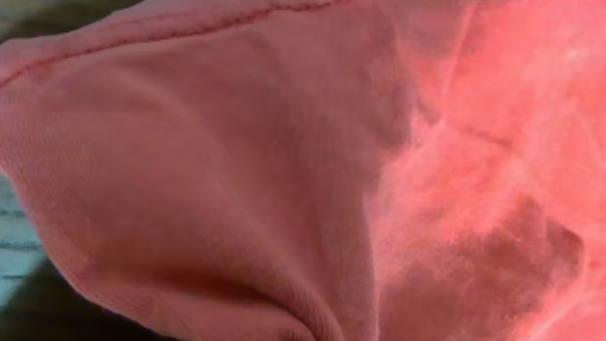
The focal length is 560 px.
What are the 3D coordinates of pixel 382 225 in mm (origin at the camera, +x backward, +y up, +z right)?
(-158, -16, 23)

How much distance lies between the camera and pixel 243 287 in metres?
0.126

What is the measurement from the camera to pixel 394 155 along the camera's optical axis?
0.502 feet

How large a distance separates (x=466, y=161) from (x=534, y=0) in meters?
0.048

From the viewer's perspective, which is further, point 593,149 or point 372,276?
point 593,149

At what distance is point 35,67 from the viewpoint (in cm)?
13.2

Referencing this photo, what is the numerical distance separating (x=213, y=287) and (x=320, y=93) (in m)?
0.056

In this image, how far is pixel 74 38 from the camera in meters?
0.134

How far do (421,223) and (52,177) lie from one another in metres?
0.100

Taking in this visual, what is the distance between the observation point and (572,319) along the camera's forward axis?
0.186 m

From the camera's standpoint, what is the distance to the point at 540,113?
6.46 inches

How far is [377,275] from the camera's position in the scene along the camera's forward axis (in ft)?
0.531

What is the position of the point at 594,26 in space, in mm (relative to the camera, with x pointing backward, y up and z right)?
(-161, 42, 85)

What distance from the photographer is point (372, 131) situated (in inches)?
5.89

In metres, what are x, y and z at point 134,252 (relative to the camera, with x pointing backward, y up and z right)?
(-0.132, -0.020, -0.040)

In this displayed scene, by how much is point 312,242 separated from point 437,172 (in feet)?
0.144

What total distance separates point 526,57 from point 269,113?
7.5 cm

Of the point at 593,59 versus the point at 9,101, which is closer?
the point at 9,101

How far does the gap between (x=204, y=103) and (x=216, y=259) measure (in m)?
0.039

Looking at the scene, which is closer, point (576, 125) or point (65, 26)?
point (65, 26)

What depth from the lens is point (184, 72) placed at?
13.9 cm
